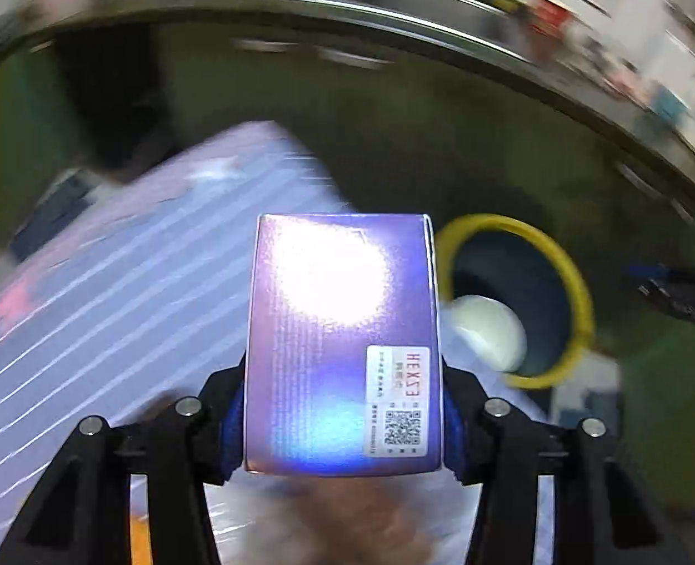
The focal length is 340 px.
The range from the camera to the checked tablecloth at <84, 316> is 24.7 cm.
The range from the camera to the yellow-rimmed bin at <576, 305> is 38.3 cm.
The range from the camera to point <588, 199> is 57.5 cm.
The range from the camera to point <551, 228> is 68.6 cm.
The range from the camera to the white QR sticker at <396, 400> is 8.3 cm.
